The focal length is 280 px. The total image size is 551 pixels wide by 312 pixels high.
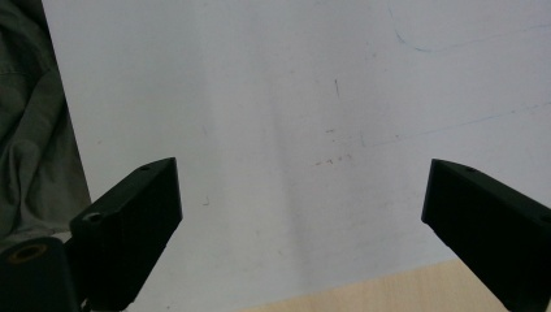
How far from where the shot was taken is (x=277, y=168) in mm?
256

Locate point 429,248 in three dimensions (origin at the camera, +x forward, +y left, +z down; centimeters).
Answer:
(26.2, -14.4, 8.7)

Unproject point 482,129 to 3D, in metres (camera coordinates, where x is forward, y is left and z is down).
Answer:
(0.261, -0.194, -0.025)

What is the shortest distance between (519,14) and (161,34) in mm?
327

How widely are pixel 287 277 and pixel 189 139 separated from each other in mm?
154

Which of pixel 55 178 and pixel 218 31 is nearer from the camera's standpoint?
pixel 218 31

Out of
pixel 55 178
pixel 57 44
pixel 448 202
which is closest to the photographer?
pixel 448 202

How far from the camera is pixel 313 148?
0.256 meters

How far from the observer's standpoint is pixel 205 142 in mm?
253

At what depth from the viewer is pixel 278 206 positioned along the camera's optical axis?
25.7cm

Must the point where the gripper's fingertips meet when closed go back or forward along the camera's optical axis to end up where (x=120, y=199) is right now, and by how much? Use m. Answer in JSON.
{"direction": "back", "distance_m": 0.042}

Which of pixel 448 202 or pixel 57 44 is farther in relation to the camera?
pixel 57 44

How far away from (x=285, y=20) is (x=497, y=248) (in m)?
0.237

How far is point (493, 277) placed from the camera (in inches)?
2.92

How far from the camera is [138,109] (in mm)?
250

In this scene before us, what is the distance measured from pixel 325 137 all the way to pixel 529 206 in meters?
0.192

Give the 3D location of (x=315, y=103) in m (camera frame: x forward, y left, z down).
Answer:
(0.255, -0.036, -0.047)

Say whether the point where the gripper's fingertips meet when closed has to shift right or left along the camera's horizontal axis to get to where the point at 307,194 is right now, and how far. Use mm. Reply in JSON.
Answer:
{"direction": "right", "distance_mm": 20}

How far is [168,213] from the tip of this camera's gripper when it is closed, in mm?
50

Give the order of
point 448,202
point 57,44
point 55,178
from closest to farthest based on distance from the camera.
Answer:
point 448,202 → point 57,44 → point 55,178

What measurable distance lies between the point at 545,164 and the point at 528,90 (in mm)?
71

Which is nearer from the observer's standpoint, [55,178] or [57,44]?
[57,44]

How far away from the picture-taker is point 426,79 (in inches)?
10.19

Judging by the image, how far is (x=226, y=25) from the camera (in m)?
0.251

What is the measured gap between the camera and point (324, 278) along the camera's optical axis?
0.259m

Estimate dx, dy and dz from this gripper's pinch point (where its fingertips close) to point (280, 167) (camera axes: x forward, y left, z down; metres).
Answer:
(0.143, 0.004, 0.004)

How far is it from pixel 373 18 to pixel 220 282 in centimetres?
27.8
